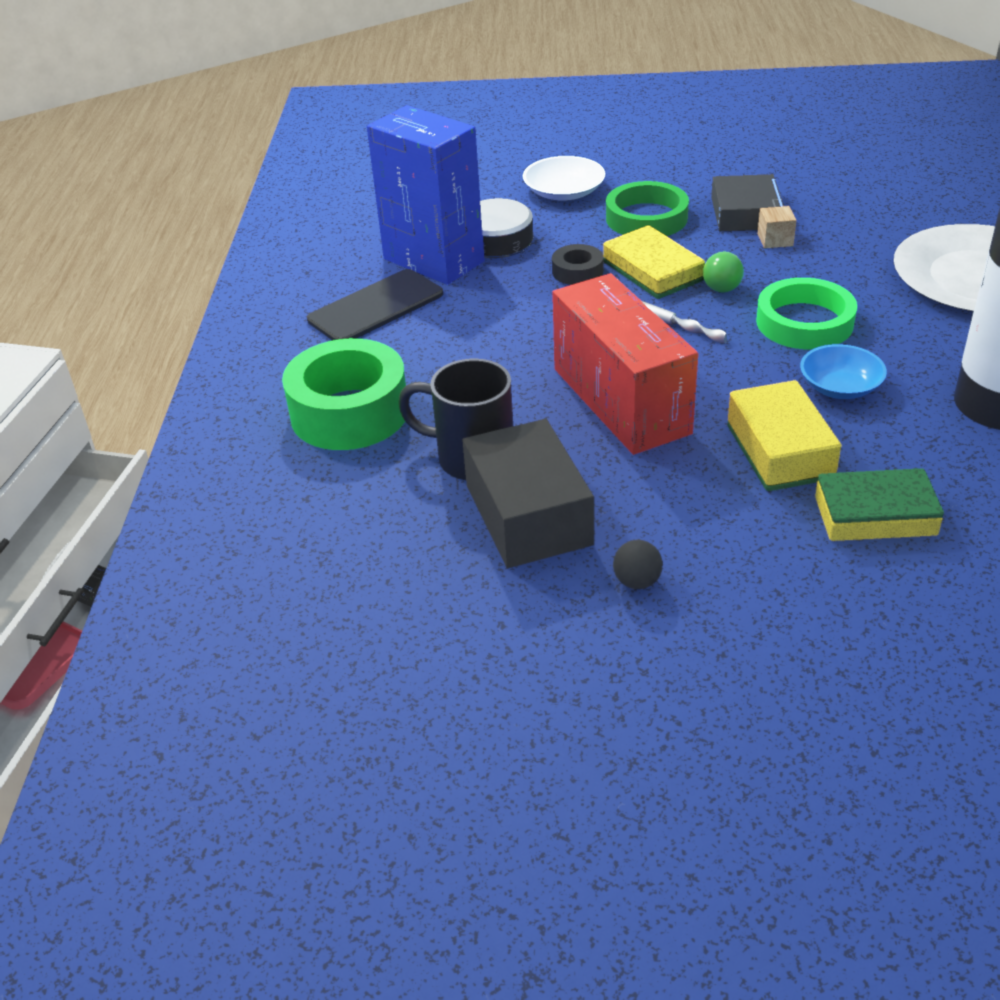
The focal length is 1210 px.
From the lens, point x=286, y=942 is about 760 millimeters away.
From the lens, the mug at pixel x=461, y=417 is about 1043 millimeters away.
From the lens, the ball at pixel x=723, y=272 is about 1275 millimeters away.
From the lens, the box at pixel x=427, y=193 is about 1284 millimeters away.
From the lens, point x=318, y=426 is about 1119 millimeters away.
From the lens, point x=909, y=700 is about 878 millimeters away.
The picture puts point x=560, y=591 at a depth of 979 millimeters.
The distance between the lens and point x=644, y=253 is 1325 millimeters.
